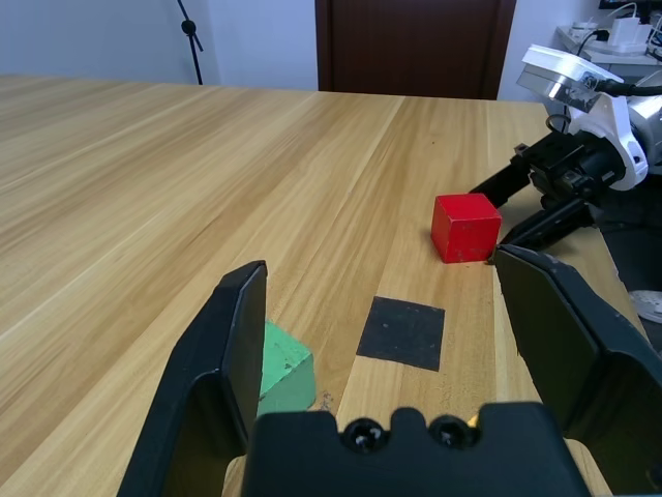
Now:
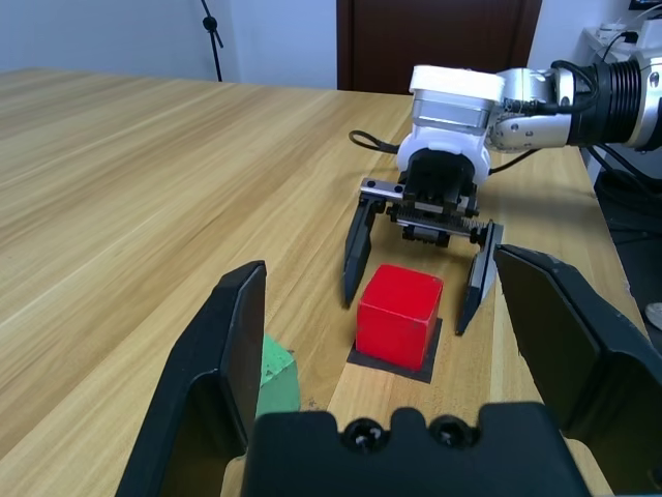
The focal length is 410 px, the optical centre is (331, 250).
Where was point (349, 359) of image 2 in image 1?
[358, 352]
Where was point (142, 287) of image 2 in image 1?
[147, 290]
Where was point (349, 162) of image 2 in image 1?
[341, 162]
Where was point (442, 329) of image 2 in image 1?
[445, 320]
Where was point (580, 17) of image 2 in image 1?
[553, 15]
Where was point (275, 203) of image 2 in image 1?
[272, 203]
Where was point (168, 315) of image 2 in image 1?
[175, 316]
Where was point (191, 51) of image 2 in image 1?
[170, 54]
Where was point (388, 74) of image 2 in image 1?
[368, 74]
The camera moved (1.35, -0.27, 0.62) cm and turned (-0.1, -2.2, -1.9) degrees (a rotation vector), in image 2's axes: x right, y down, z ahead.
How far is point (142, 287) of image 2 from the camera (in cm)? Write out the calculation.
Same point in image 1: (147, 290)
Lens distortion: small
Without the rotation = (147, 290) rotated by (0.1, 2.2, 1.9) degrees = (164, 283)
Shift in x = 164 - 142 = 22 px
Pixels from centre = 164 - 331 = -167 px
Depth = (focal length * move right - pixels from centre * move ahead) / shift = (410 * 1.35 - (-167) * 0.62) / 22 = (553.5 - (-103.54)) / 22 = 657.04 / 22 = 29.9 cm
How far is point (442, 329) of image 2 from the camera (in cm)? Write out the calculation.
Same point in image 1: (445, 320)
Lens distortion: small
Without the rotation = (445, 320) rotated by (0.1, 2.2, 1.9) degrees = (460, 324)
Shift in x = 460 - 442 = 18 px
Pixels from centre = 460 - 331 = 129 px
Depth = (focal length * move right - pixels from centre * move ahead) / shift = (410 * 1.35 - 129 * 0.62) / 18 = (553.5 - 79.98) / 18 = 473.52 / 18 = 26.3 cm
